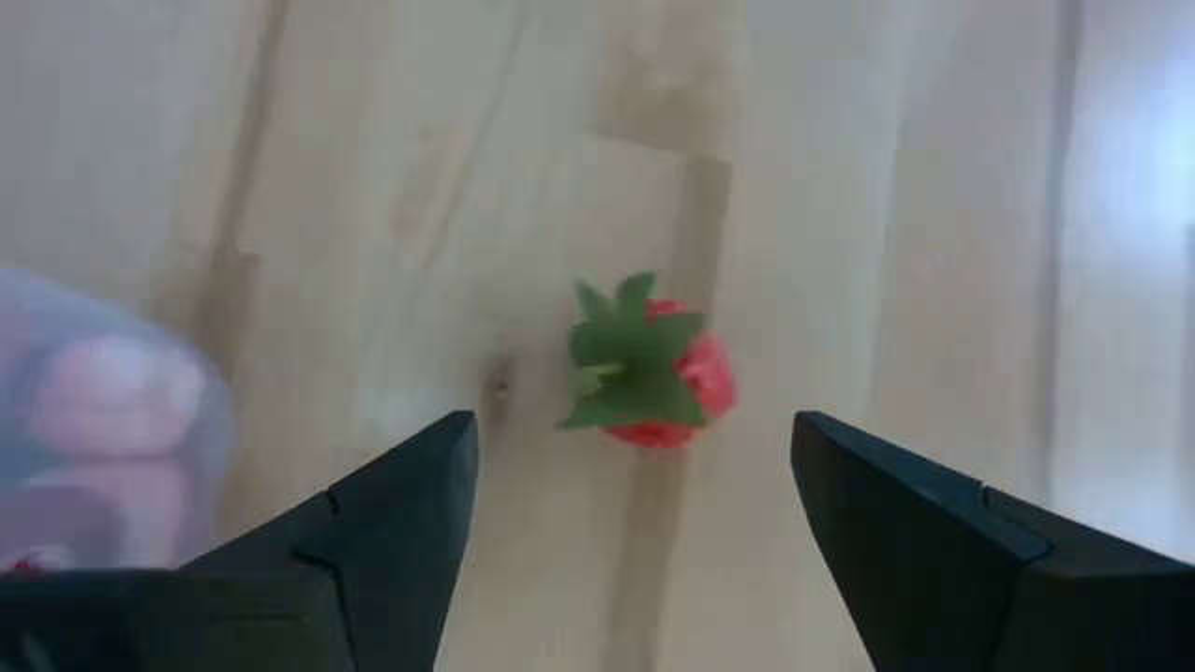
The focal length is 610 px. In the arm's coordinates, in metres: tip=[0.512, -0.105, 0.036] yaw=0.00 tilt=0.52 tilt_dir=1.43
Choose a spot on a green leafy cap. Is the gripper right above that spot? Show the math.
Green leafy cap: at (646, 364)
Going straight down, the gripper lands at: (638, 434)
Gap right in the picture ≈ 0.002 m
Gap up in the picture ≈ 0.015 m
Picture right, in the arm's axes = (cos(yaw), sin(yaw)) = (cos(0.00), sin(0.00)) = (1.000, 0.000)
Picture up, in the arm's axes = (-sin(yaw), cos(yaw)) = (0.000, 1.000)
Move = gap right · picture right + gap up · picture up = 0.002 · (1.000, 0.000) + 0.015 · (0.000, 1.000) = (0.002, 0.015) m
Target = tip + move = (0.512, -0.105) + (0.002, 0.015) = (0.514, -0.090) m
Distance to move = √(0.002² + 0.015²) = 0.015 m
Lined up (within 0.02 m)? 0.015 < 0.02, so yes
